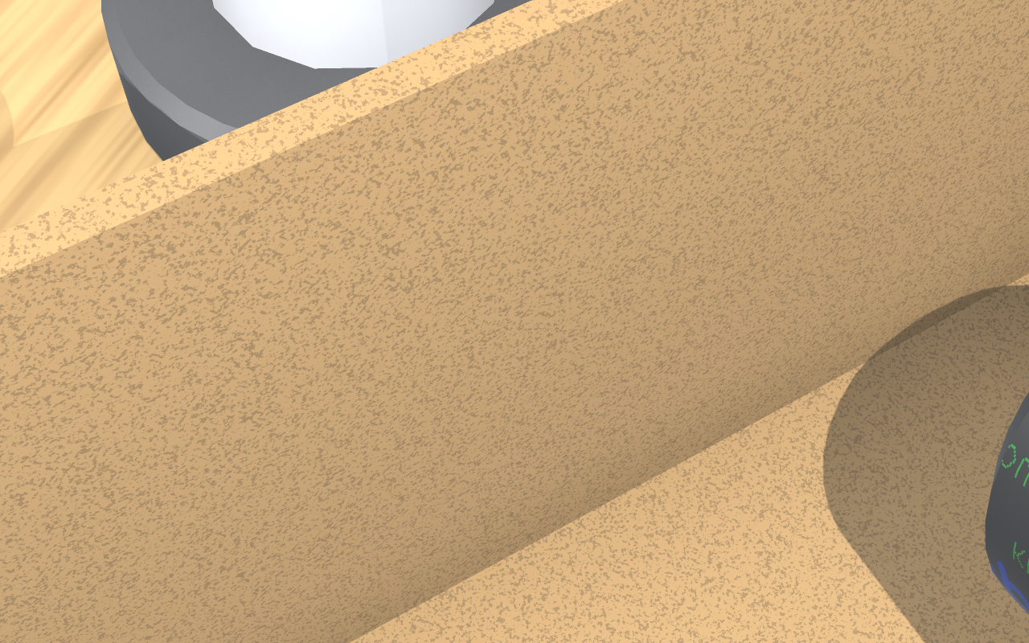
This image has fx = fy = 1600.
The point at [1003, 509] appears at a camera distance of 252 mm.
The camera depth at the point at [846, 83] is 290 mm.
Of the point at [450, 381] and the point at [498, 181], the one sitting further away is the point at [450, 381].
How much farther the point at [926, 478] is than the point at [854, 152] from the camera: 68 mm.
The camera depth at the point at [1015, 383] is 394 mm.
